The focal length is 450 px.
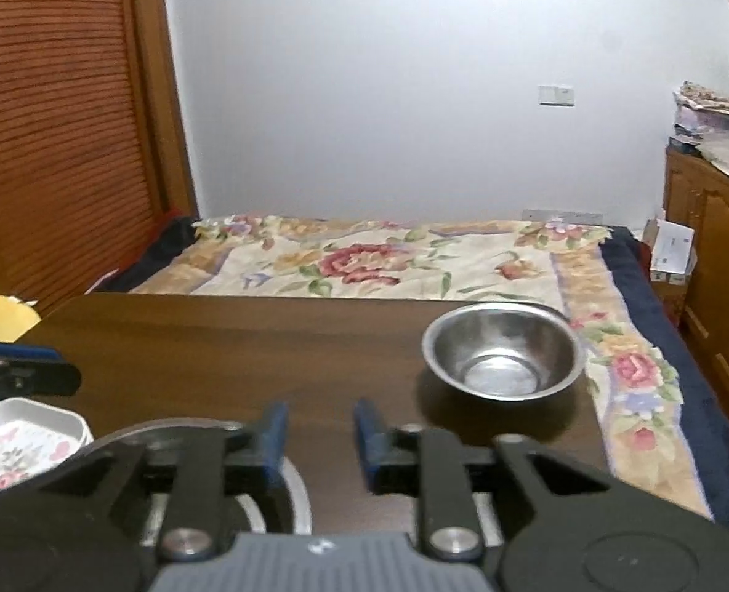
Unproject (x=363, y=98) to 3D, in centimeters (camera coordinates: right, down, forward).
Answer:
(0.9, -98.8, 213.1)

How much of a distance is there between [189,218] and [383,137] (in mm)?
1132

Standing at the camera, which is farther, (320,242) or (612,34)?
(612,34)

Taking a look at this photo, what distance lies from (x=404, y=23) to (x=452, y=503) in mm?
2300

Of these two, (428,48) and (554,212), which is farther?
(554,212)

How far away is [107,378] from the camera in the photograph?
41.5 centimetres

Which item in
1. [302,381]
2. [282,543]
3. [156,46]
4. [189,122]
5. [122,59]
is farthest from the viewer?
[189,122]

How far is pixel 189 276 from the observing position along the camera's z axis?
1270mm

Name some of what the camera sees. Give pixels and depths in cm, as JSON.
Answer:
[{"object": "small steel bowl", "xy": [504, 357], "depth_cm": 39.6}, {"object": "white floral dish", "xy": [7, 452], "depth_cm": 28.7}]

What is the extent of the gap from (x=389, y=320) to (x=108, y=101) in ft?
4.090

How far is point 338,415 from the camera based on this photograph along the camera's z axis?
1.161ft

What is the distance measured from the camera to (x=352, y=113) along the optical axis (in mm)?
2177

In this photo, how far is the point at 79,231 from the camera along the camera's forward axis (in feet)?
3.652

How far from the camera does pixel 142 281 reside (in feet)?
3.917

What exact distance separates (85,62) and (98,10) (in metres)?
0.199

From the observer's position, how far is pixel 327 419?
35.1 cm

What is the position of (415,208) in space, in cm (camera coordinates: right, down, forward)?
(26.7, -45.1, 232.7)

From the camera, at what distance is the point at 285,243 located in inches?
59.80
